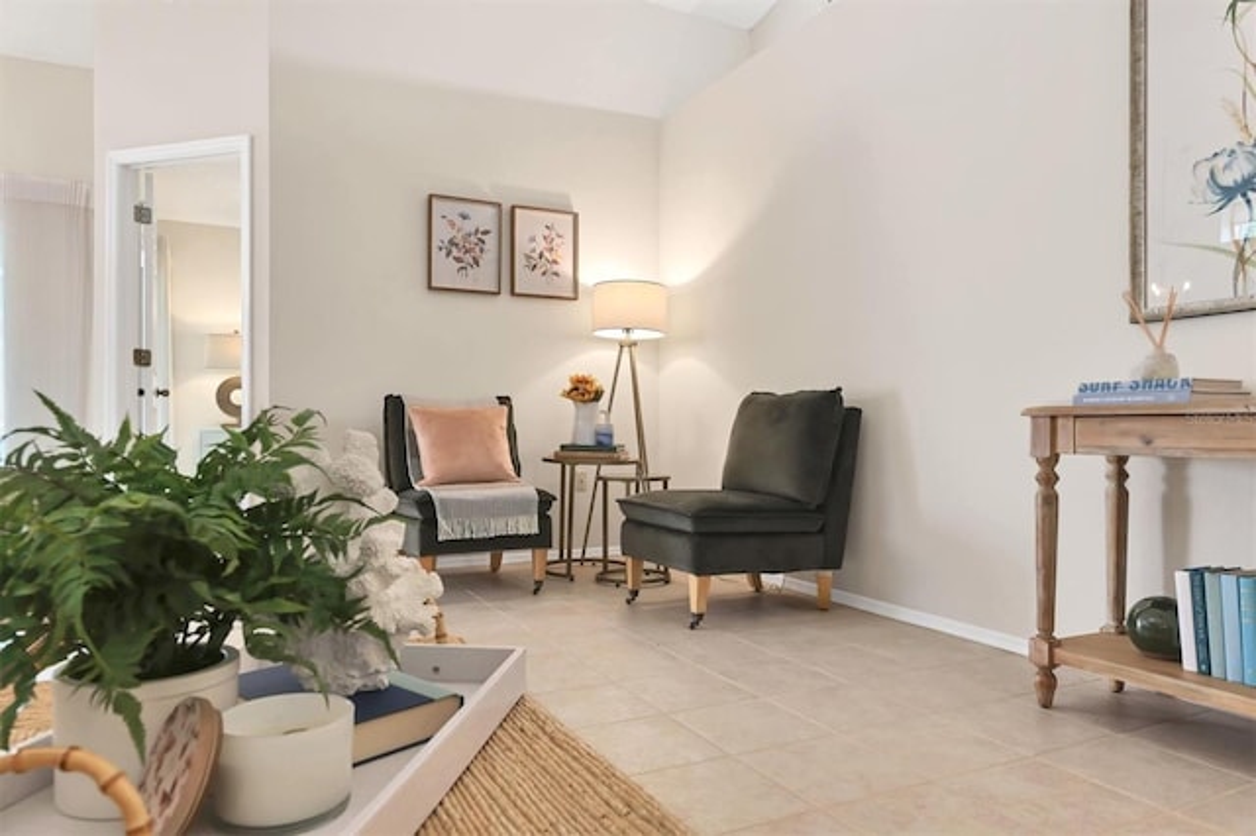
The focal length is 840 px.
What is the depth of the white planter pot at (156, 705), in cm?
85.4
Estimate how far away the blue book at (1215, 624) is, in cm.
192.1
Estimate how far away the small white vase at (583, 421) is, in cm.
442.6
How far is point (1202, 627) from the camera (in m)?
1.950
